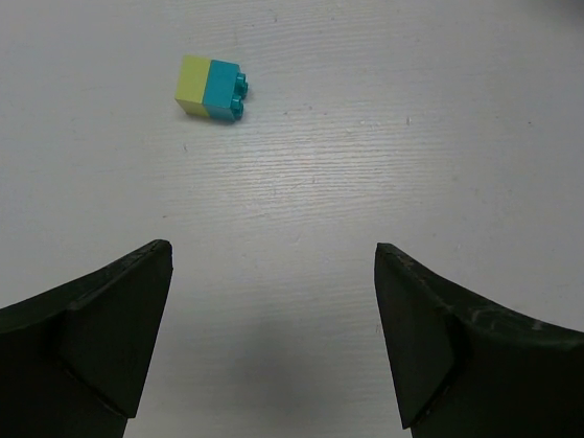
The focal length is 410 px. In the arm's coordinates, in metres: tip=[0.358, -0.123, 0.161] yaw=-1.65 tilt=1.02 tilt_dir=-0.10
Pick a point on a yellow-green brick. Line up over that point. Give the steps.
Yellow-green brick: at (194, 69)
Going straight down, the gripper lands at: (274, 255)
Offset right in the image ≈ -0.054 m
Offset up in the image ≈ 0.125 m
Image right, in the arm's axes = (cos(yaw), sin(yaw)) = (cos(-1.65), sin(-1.65)) = (-0.079, -0.997)
Image up, in the arm's axes = (-sin(yaw), cos(yaw)) = (0.997, -0.079)
Move = offset right · image right + offset up · image up = -0.054 · (-0.079, -0.997) + 0.125 · (0.997, -0.079) = (0.129, 0.044) m
Target = tip + move = (0.358, -0.123) + (0.129, 0.044) = (0.487, -0.079) m
Length of the move = √(0.129² + 0.044²) = 0.136 m
Lined up before moving (within 0.02 m)? 0.136 ≥ 0.02, so no
